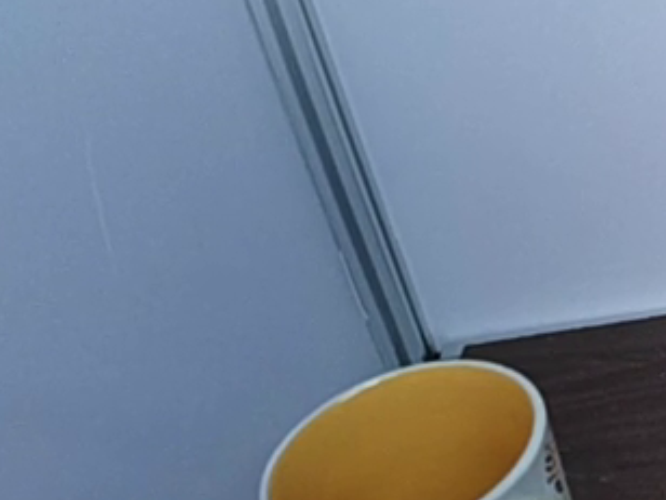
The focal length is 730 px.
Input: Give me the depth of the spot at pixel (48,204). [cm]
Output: roughly 28.1 centimeters
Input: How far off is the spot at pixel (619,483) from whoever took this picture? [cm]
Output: roughly 31.1 centimeters
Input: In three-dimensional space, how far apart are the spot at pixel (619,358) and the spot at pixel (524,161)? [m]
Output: roughly 0.144 meters
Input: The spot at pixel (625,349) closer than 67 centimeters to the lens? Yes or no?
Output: yes
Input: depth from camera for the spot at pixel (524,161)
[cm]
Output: roughly 46.7 centimeters
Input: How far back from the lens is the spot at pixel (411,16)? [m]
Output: roughly 0.458 meters
